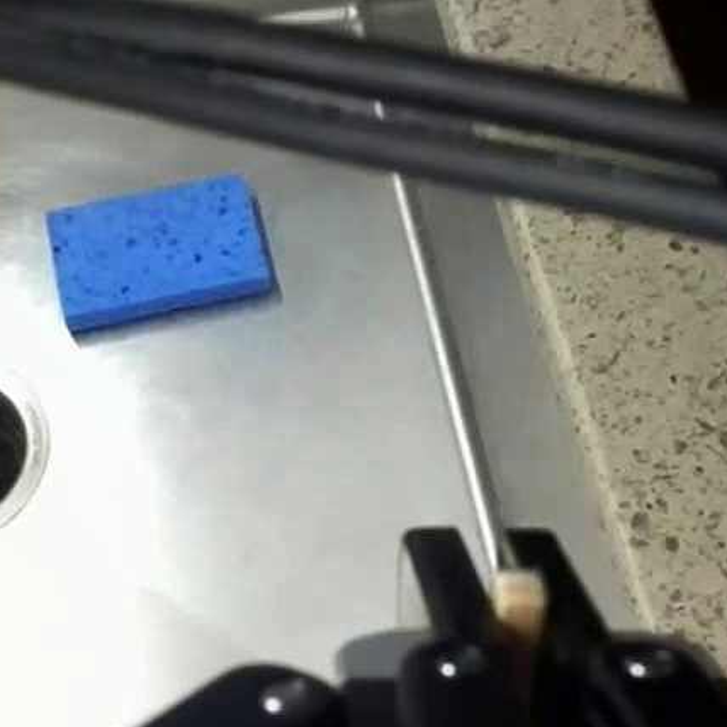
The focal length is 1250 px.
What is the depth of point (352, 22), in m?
0.749
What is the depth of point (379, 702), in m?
0.131
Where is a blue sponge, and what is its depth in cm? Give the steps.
Position in the image: (157, 248)
Endpoints: (54, 274), (260, 230)
Apparent size = sqrt((260 - 54)^2 + (274 - 230)^2) = 211 px
Physical size ≈ 11.2 cm
Distance = focal length * physical size / apparent size = 1250 * 11.2 / 211 = 66.4 cm
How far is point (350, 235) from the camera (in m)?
0.685
